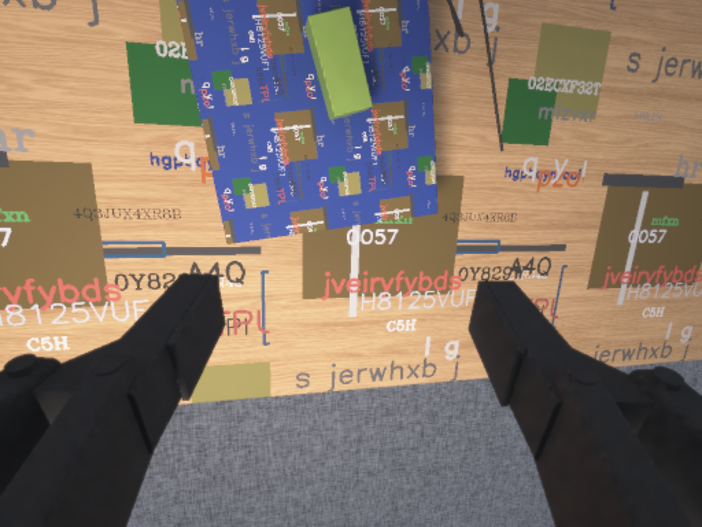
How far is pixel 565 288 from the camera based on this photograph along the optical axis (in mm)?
460

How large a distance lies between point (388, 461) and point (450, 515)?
19.49 inches

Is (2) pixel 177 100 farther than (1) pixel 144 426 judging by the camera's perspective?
Yes

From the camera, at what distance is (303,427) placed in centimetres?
152.6

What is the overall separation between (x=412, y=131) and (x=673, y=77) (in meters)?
0.343

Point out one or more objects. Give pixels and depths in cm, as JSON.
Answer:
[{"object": "block", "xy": [339, 62], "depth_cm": 26.0}, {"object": "box", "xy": [291, 126], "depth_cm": 28.8}]

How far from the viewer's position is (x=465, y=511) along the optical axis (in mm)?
1832

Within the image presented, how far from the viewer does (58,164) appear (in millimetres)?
320

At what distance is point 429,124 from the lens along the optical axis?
0.309 m

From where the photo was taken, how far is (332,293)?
40.0cm

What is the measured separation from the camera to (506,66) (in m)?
0.376

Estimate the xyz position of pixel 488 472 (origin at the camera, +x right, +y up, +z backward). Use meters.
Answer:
(0.664, -1.007, -1.798)

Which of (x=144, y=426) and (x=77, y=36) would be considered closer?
(x=144, y=426)

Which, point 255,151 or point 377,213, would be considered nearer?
point 255,151

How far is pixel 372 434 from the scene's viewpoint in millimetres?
1603

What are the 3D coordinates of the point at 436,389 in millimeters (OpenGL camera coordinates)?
(370, -542, -1611)

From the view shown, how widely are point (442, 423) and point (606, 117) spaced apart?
153.2 centimetres

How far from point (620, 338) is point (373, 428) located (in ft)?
4.210
